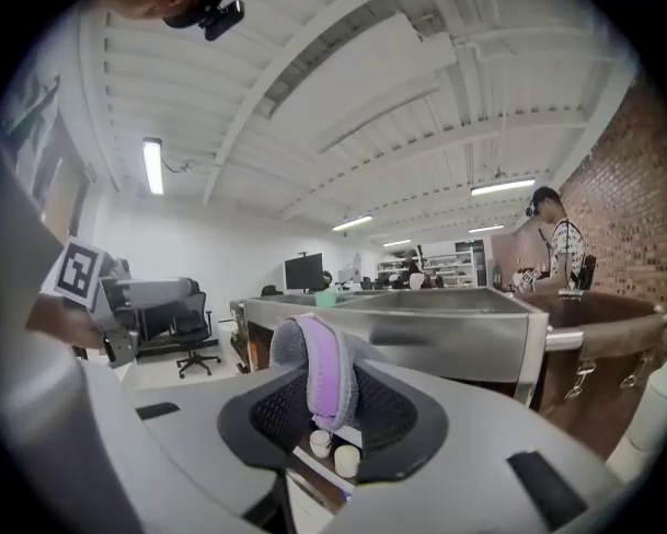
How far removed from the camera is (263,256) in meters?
3.679

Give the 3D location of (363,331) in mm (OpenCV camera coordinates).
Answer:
(43, 93, 227)

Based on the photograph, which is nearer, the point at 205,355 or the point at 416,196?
the point at 205,355

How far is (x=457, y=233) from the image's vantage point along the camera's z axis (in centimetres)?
421.0

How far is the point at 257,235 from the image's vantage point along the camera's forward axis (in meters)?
3.615

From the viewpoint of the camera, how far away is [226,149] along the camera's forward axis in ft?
5.160

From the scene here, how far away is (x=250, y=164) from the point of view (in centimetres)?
216.3

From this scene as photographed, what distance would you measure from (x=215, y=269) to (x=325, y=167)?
9.064ft

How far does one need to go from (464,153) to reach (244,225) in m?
4.439

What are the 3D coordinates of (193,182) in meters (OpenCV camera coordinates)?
(-2.371, -1.452, 2.138)

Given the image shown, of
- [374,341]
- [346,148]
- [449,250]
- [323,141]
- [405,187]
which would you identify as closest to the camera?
[374,341]

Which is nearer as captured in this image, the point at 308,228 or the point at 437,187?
the point at 437,187

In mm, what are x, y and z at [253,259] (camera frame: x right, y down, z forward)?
(-1781, -165, 3473)

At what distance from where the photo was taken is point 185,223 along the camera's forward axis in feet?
7.922

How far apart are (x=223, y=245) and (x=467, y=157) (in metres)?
4.775

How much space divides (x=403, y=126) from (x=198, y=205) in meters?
3.682

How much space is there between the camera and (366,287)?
5.428m

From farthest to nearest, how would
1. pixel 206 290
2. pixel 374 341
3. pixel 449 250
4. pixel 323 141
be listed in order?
pixel 449 250 > pixel 206 290 > pixel 323 141 > pixel 374 341

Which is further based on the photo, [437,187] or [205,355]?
[437,187]

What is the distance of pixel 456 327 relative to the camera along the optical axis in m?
0.147

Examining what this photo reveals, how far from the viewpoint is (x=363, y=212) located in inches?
179.05

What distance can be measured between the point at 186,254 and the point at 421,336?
356.2 cm

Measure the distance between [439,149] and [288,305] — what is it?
2736 millimetres
